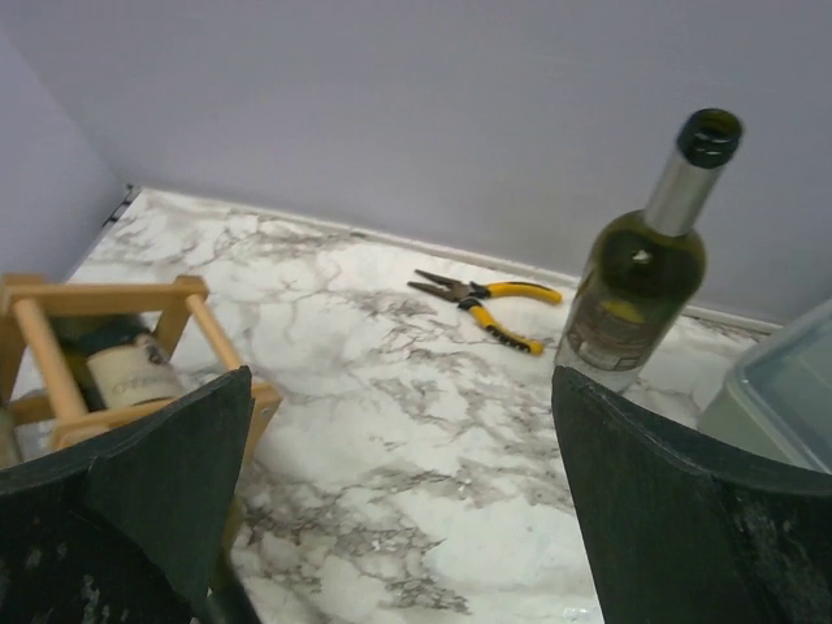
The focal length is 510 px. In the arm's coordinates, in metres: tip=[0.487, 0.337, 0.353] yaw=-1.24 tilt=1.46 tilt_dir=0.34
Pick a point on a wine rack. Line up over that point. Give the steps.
Wine rack: pixel (30, 299)
Spot straight below the gripper: (447, 561)
Error right in the image: about -0.231 m
Error up in the image: about 0.107 m
Image right, in the arm's axes = (cos(yaw), sin(yaw)) = (cos(-1.24), sin(-1.24)) = (0.325, -0.946)
Image up, in the arm's axes = (-sin(yaw), cos(yaw)) = (0.946, 0.325)
Move = error right * image right + error up * image up = -0.231 * (0.325, -0.946) + 0.107 * (0.946, 0.325) = (0.026, 0.253) m
New position = tip + move = (0.487, 0.337) + (0.026, 0.253) = (0.513, 0.590) m
Length of the move = sqrt(0.026^2 + 0.253^2) = 0.254 m
Lined up before the move (within 0.02 m)? 0.254 >= 0.02, so no
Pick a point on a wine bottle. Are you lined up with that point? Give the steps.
Wine bottle: pixel (645, 265)
Spot straight below the gripper: (447, 561)
Error right in the image: about 0.137 m
Error up in the image: about 0.135 m
Image right, in the arm's axes = (cos(yaw), sin(yaw)) = (cos(-1.24), sin(-1.24)) = (0.325, -0.946)
Image up, in the arm's axes = (-sin(yaw), cos(yaw)) = (0.946, 0.325)
Move = error right * image right + error up * image up = 0.137 * (0.325, -0.946) + 0.135 * (0.946, 0.325) = (0.172, -0.086) m
New position = tip + move = (0.487, 0.337) + (0.172, -0.086) = (0.659, 0.251) m
Length of the move = sqrt(0.172^2 + (-0.086)^2) = 0.192 m
Lined up (within 0.02 m)? 0.192 >= 0.02, so no
